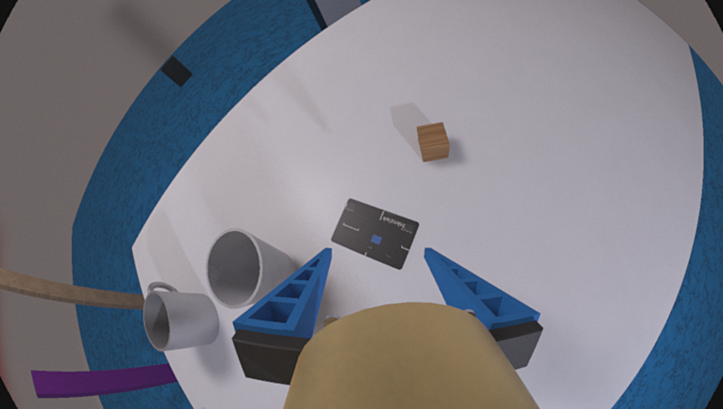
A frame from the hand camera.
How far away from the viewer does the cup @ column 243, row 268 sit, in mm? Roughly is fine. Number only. 263
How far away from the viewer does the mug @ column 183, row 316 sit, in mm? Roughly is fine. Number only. 230
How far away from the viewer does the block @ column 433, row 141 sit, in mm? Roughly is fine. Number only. 247
